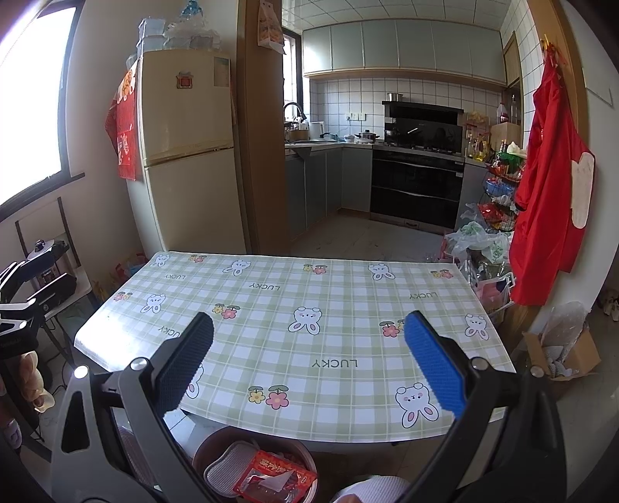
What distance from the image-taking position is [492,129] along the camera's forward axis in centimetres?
161.4

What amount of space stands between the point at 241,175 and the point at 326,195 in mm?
1128

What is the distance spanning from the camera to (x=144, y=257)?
4.038 feet

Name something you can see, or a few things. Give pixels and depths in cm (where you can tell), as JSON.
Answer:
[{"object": "brown round bin", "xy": [295, 450], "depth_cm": 37.9}, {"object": "cardboard box", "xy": [560, 355]}, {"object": "red apron", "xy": [542, 185]}, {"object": "red snack wrapper", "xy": [274, 474]}]

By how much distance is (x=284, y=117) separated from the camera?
124.9cm

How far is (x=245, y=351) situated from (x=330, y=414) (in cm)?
23.1

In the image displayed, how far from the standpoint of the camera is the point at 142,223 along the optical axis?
1.01m

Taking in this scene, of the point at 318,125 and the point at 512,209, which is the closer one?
the point at 512,209

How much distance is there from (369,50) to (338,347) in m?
2.70

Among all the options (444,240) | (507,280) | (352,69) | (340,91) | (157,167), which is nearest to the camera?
(157,167)

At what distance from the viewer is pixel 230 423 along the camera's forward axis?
1.062 feet

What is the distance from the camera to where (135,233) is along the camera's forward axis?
1.25m

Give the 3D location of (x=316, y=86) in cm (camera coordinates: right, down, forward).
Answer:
(8.6, -207.2, 254.4)

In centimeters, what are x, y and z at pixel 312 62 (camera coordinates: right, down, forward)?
(3.7, -215.1, 215.0)

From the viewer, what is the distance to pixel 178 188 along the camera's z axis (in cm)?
87.7

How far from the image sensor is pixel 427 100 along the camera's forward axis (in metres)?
2.02

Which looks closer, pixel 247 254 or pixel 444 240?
pixel 247 254

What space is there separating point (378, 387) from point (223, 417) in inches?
11.66
